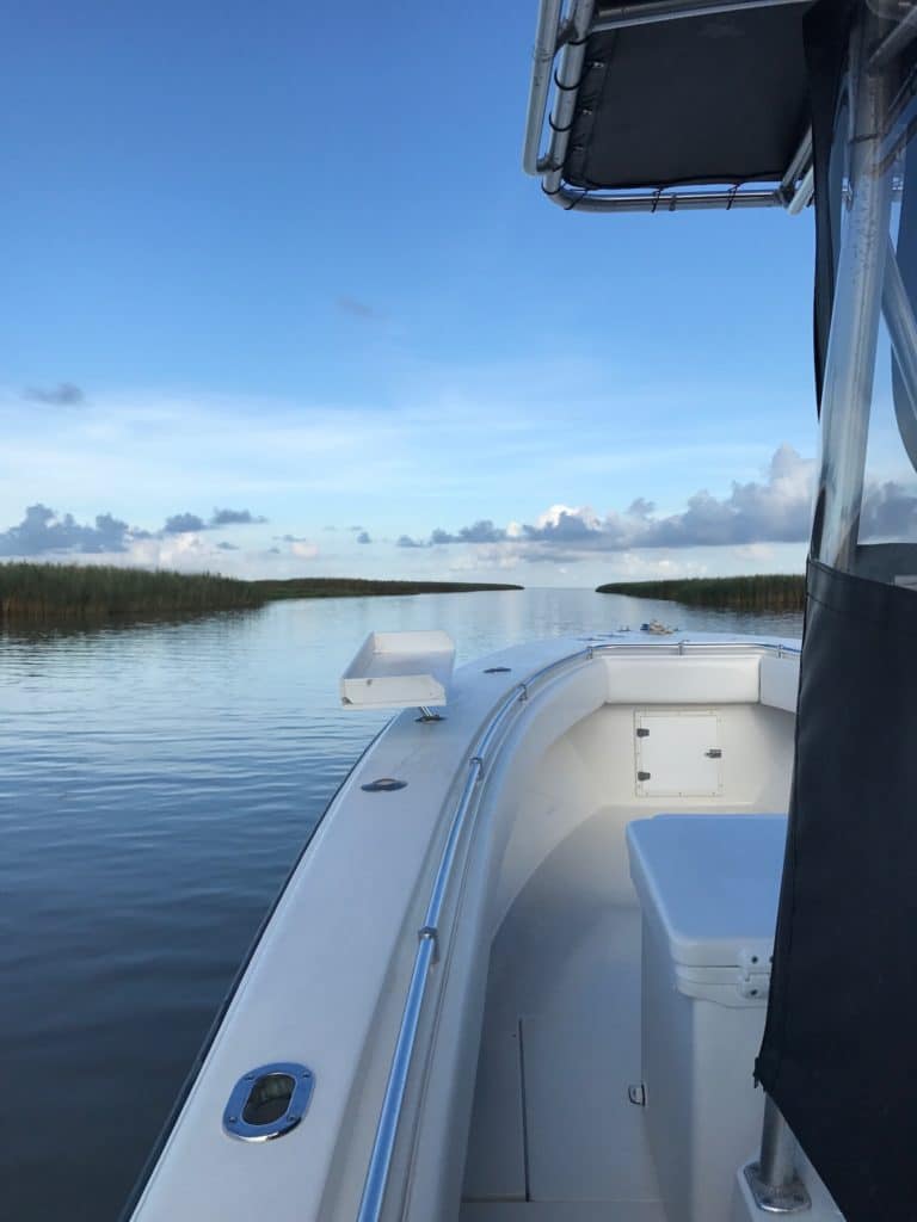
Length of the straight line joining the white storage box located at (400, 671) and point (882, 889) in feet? 8
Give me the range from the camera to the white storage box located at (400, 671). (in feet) 13
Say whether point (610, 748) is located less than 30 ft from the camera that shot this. Yep
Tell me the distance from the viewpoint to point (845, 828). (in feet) 5
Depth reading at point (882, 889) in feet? 5
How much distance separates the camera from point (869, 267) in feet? 5
